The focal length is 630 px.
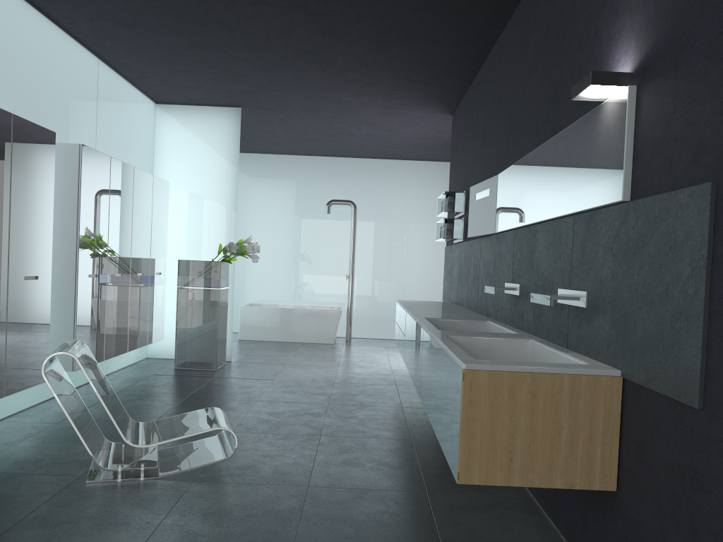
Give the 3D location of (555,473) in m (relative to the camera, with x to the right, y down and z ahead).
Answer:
(0.89, 0.87, 2.88)

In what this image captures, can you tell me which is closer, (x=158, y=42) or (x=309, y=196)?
(x=158, y=42)

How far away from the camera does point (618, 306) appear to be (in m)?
2.93

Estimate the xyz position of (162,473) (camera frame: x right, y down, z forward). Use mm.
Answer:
(-1377, 1302, 4322)

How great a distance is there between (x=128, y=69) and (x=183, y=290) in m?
2.87

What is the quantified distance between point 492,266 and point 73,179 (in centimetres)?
410

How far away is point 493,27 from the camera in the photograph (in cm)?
582

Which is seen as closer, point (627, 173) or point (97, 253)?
point (627, 173)

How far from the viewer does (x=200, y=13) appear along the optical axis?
581 cm

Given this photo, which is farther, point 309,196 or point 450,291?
point 309,196

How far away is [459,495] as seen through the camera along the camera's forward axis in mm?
4216

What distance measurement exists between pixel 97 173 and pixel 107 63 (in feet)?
6.02

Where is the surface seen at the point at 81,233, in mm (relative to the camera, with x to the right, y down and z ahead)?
(-2736, -496, 6117)

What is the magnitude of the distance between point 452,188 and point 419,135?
218cm

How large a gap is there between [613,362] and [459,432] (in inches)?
31.8

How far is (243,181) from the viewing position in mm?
13082

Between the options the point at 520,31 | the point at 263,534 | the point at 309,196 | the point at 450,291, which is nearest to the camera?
the point at 263,534

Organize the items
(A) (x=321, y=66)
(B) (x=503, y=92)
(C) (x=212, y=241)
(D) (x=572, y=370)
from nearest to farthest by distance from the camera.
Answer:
(D) (x=572, y=370) < (B) (x=503, y=92) < (A) (x=321, y=66) < (C) (x=212, y=241)

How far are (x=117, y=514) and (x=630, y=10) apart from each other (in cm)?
384

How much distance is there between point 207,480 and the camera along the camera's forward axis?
4.28m

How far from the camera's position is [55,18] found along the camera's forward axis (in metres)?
6.09

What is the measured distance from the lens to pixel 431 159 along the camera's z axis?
12977 millimetres

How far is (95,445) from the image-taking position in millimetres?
4328
